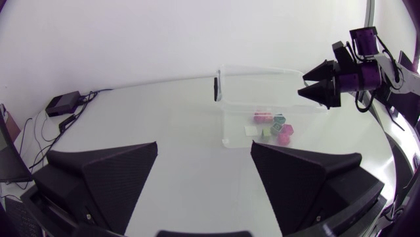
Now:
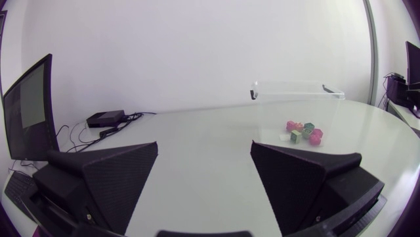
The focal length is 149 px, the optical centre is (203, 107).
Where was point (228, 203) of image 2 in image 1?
[191, 215]
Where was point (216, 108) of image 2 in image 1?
[176, 79]
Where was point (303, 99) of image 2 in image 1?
[279, 108]
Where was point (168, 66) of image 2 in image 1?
[119, 36]
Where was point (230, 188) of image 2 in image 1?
[191, 197]
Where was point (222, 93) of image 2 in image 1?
[182, 61]
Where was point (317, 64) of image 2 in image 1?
[297, 36]
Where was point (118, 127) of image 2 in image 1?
[75, 114]
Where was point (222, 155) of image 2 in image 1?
[182, 153]
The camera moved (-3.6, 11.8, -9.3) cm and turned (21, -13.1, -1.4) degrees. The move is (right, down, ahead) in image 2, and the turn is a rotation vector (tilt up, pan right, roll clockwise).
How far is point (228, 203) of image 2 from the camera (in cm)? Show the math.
Same point in image 1: (191, 215)
Lens distortion: too large to triangulate
Depth ≈ 25.6 cm
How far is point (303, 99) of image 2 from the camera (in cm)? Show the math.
Same point in image 1: (279, 108)
Lens distortion: too large to triangulate
Depth ≈ 30.8 cm
